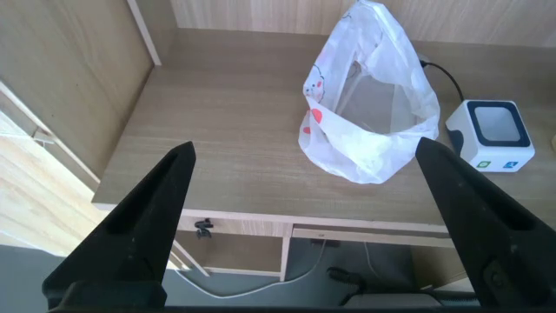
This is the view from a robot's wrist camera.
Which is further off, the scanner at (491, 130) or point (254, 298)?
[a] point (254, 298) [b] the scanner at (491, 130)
a
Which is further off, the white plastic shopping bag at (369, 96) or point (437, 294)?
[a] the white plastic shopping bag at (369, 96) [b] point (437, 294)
b
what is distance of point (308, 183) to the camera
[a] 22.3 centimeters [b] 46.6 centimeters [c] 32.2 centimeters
b
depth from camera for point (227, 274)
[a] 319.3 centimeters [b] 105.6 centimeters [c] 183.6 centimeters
b
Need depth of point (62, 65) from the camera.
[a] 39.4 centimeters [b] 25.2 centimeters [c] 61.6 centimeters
a
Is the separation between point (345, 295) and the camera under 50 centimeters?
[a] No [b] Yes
a
